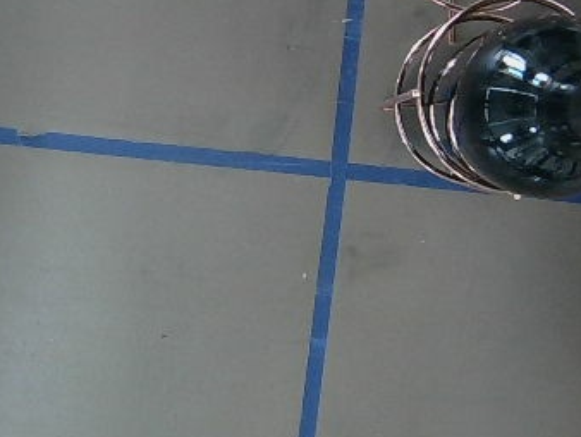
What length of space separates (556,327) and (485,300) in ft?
0.150

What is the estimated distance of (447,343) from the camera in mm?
481

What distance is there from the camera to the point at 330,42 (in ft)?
1.510

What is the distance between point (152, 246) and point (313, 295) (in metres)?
0.100

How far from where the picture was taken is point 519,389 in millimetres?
486

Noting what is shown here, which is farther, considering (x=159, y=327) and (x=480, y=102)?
(x=159, y=327)

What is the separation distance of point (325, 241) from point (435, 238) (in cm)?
6.5

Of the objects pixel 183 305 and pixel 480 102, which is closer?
pixel 480 102

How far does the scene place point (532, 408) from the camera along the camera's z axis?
487mm

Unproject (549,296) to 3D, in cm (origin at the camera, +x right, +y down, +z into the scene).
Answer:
(15.4, 4.7, 48.0)

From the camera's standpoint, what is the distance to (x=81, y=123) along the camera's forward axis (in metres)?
0.461

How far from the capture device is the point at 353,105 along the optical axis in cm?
46.5

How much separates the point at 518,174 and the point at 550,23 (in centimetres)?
5.9

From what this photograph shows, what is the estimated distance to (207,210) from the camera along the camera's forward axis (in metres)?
0.469

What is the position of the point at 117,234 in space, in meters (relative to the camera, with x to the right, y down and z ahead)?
(-0.102, 0.010, 0.469)

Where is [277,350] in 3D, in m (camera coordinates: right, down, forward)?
(-0.008, 0.079, 0.479)

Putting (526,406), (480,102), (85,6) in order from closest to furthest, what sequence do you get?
(480,102) → (85,6) → (526,406)

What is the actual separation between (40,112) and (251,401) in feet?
0.698

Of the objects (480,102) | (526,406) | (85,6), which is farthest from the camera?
(526,406)

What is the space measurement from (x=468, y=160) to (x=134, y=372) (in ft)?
0.835

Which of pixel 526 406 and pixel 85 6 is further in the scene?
pixel 526 406

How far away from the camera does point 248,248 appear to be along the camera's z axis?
472 millimetres

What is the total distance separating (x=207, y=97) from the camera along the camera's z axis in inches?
18.17
